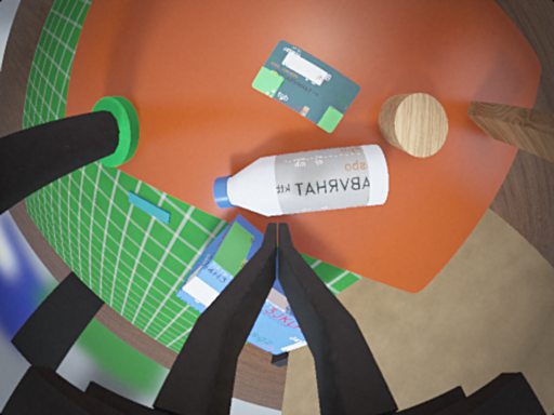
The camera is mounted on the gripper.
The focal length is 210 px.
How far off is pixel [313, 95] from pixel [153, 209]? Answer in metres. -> 0.232
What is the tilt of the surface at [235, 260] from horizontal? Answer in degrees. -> 90
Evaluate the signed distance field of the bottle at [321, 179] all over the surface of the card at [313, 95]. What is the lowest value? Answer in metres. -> 0.019
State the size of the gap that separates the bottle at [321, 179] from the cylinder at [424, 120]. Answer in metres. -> 0.015
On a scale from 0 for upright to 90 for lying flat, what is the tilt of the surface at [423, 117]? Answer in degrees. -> 90
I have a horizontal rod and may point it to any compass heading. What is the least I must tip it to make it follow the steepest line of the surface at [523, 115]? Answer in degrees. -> 90
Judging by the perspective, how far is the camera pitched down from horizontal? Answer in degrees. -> 63
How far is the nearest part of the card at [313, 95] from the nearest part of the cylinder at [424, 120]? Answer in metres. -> 0.025
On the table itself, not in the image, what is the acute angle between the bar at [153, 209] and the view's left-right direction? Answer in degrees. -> 25
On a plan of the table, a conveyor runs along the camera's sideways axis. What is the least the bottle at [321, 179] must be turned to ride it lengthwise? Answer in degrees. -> 10
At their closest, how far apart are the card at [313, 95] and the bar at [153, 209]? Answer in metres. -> 0.180
